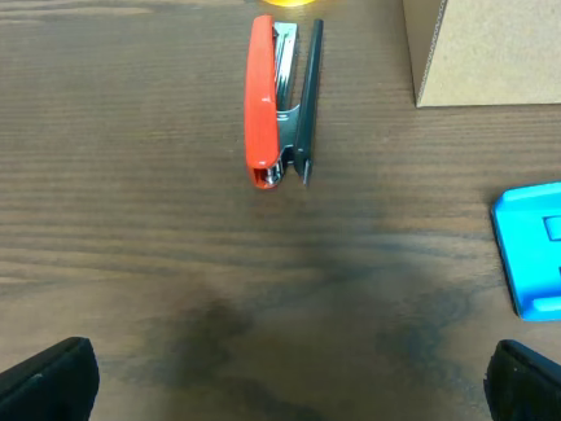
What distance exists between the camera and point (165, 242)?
0.646ft

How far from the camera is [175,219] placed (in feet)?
0.662

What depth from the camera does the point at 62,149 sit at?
228mm

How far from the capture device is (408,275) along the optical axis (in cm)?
17.8

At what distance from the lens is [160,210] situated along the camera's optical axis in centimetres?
20.5

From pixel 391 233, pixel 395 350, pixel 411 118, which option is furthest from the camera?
pixel 411 118

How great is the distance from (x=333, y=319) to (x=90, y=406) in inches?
3.97

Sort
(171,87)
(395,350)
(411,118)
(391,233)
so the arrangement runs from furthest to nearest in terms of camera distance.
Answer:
(171,87) → (411,118) → (391,233) → (395,350)

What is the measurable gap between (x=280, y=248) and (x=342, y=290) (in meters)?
0.034

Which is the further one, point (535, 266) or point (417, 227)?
point (417, 227)

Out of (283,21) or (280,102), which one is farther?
(283,21)

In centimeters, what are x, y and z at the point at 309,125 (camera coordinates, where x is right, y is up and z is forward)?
(1.4, 4.2, 20.8)

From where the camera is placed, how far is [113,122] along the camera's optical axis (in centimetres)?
23.3

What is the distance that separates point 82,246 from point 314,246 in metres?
0.110

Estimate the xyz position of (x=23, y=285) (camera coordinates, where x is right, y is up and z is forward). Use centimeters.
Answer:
(-11.8, -3.5, 19.4)

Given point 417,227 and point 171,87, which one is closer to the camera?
point 417,227

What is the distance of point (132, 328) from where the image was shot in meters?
0.180

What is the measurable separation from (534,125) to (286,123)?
0.406 ft

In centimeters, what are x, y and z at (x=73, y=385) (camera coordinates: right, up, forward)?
(-4.4, -3.7, 8.9)

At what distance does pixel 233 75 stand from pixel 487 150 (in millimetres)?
141

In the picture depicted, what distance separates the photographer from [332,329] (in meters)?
0.171

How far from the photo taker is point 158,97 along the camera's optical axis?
23.8 centimetres

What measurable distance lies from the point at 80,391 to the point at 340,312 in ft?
0.351
